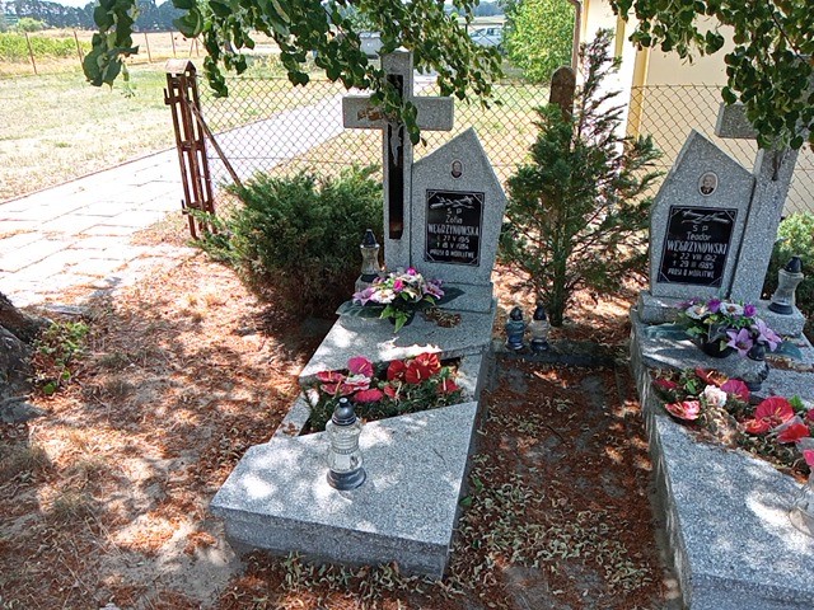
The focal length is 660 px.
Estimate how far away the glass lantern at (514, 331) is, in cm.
340.1
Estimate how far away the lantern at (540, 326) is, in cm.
337.5
